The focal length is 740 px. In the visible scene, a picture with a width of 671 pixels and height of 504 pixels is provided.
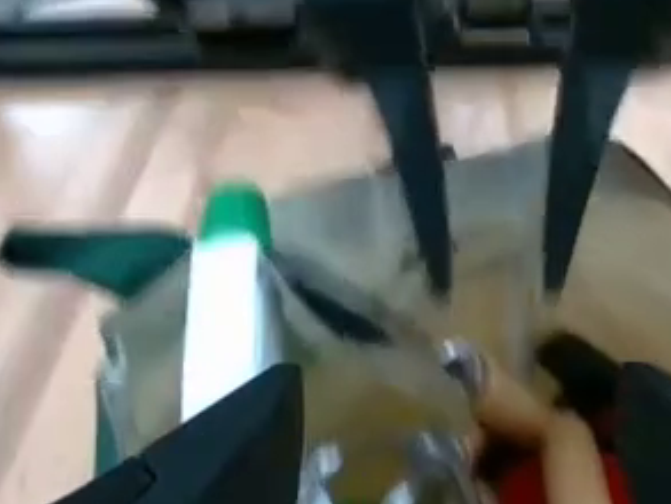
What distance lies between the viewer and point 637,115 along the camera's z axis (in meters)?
0.482

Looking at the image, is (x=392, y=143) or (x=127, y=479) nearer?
(x=127, y=479)

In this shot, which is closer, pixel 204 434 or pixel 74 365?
pixel 204 434

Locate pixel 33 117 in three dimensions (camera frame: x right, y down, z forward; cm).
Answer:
(-21.4, -9.5, 54.4)

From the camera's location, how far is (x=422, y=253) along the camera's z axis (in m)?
0.182

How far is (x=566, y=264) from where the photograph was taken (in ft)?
0.578

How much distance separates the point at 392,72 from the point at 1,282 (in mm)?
304

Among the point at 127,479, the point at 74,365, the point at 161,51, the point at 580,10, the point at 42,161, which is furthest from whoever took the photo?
the point at 161,51

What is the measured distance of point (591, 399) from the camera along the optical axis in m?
0.222

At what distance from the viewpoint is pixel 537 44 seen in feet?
1.748

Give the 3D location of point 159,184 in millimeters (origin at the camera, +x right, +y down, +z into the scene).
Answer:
(-108, -42, 469)

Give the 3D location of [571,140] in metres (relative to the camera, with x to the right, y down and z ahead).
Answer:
(0.056, -0.026, 0.173)

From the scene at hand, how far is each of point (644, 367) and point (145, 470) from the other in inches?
2.63

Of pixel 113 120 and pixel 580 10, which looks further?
pixel 113 120

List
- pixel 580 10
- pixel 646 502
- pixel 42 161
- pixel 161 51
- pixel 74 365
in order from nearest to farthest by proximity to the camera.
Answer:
pixel 646 502, pixel 580 10, pixel 74 365, pixel 42 161, pixel 161 51

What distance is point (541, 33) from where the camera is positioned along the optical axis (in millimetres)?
532

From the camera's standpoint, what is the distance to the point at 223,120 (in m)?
0.521

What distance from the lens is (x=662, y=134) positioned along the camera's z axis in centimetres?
46.4

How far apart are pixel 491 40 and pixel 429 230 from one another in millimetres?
397

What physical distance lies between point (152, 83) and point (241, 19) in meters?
0.377

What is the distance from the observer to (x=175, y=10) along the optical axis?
0.206 meters

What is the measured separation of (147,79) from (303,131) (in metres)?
0.150

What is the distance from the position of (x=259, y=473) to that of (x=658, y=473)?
4.9 cm
